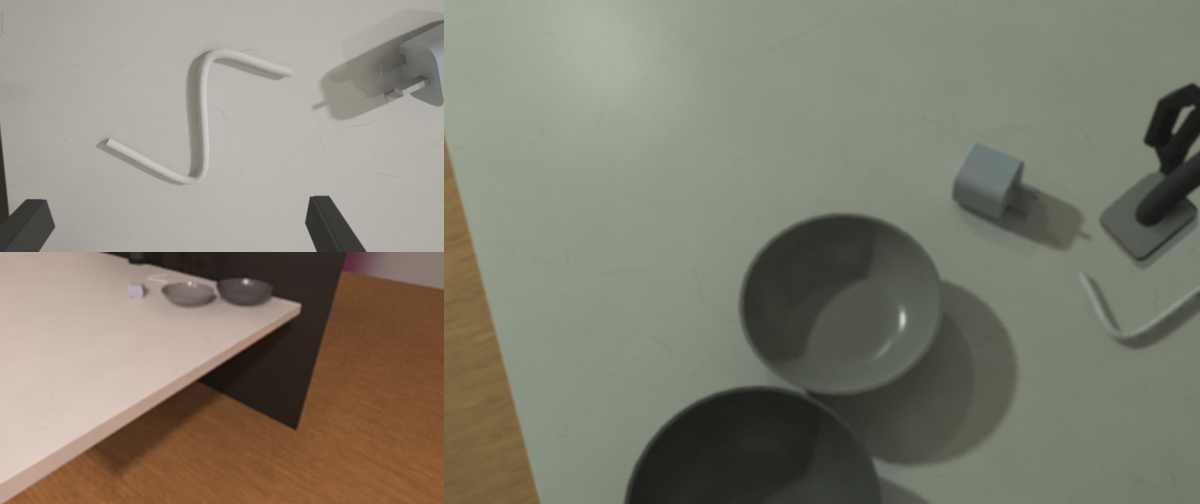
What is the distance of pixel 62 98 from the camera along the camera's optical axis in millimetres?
188

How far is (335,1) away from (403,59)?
6.1 centimetres

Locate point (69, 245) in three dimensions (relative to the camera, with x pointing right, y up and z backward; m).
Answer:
(-0.132, -0.104, -0.241)

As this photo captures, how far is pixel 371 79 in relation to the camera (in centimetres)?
19.8

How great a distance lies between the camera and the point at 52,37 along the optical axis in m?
0.172

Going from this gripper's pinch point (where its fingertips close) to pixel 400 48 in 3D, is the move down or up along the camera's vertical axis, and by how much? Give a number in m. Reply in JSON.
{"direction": "up", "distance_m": 0.080}

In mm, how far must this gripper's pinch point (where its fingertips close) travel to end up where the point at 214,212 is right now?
152

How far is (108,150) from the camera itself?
20.7 cm

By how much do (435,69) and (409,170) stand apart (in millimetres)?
104

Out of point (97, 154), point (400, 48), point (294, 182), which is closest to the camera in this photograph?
point (400, 48)

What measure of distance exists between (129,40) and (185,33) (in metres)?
0.036

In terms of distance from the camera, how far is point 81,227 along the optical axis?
0.767 feet

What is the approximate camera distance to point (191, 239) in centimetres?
24.7

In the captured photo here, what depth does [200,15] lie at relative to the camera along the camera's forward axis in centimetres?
17.3

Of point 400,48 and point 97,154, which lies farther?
point 97,154

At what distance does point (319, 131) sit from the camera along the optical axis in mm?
212

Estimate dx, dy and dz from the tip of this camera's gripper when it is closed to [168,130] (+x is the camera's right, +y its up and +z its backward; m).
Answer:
(-0.026, 0.025, -0.111)

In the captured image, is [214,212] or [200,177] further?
[214,212]

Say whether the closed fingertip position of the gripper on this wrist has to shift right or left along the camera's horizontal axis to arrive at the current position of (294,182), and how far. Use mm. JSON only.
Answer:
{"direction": "right", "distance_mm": 73}

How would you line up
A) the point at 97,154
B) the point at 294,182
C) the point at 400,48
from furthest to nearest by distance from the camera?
1. the point at 294,182
2. the point at 97,154
3. the point at 400,48

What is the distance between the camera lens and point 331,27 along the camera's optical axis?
0.594 ft

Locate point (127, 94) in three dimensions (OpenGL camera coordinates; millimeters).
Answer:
(-65, 22, -190)

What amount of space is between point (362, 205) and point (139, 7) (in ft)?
0.783

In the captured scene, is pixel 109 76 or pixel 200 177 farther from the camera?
pixel 200 177

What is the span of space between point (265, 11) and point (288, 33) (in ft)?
0.070

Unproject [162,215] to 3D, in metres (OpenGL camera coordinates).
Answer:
(-0.050, -0.076, -0.234)
